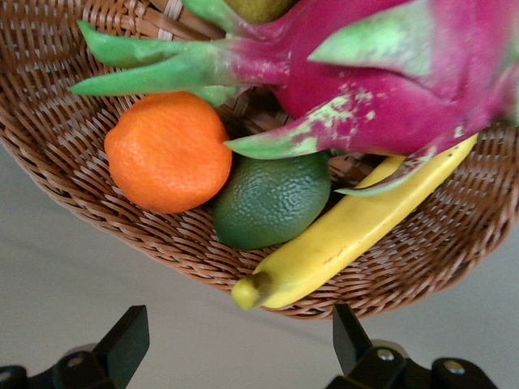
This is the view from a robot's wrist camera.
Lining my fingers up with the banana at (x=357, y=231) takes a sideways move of 2.8 inches to the right.
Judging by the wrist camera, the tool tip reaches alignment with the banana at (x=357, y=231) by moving up.
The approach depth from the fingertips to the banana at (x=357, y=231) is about 1.4 inches.
